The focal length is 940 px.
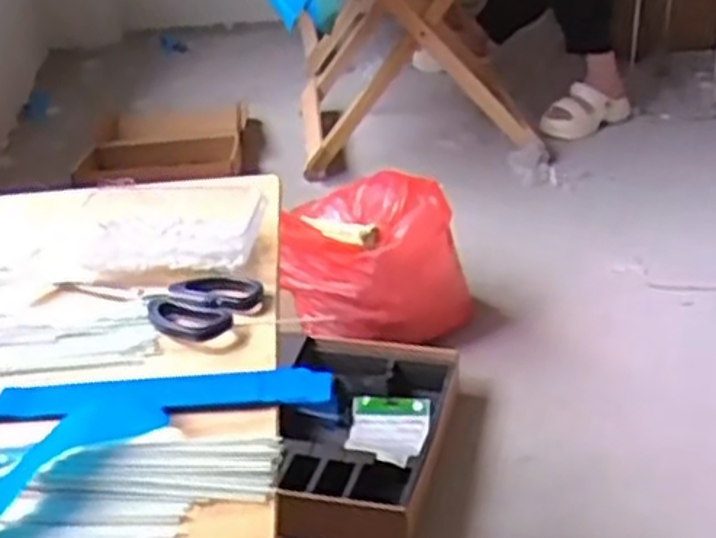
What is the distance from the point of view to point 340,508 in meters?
1.22

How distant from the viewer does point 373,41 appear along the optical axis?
260.8cm

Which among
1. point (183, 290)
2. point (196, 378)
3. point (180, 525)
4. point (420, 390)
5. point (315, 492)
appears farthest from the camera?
point (420, 390)

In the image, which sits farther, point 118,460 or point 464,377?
point 464,377

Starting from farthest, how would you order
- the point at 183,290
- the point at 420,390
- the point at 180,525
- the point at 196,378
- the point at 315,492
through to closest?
the point at 420,390
the point at 315,492
the point at 183,290
the point at 196,378
the point at 180,525

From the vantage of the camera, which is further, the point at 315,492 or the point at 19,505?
the point at 315,492

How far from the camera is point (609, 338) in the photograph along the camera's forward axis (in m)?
1.59

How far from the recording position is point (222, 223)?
34.89 inches

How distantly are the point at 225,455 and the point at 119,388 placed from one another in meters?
0.13

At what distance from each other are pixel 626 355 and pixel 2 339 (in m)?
1.07

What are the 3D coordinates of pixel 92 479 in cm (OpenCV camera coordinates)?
(-18.2, 14.4, 64.9)

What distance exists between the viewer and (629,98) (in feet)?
7.54

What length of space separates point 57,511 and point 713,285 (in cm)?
139.3

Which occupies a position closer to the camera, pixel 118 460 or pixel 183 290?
pixel 118 460

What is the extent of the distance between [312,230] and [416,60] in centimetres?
122.3

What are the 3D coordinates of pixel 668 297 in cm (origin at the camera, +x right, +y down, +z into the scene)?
(56.6, 5.2, 171.3)

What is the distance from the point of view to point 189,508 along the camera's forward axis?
63.0 cm

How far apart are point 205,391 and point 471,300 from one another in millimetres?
948

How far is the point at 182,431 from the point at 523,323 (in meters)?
1.05

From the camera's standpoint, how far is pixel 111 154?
2194 millimetres

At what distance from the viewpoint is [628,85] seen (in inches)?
91.61

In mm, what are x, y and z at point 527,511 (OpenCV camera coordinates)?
(235, 334, 1302)

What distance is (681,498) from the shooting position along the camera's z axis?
4.453 feet
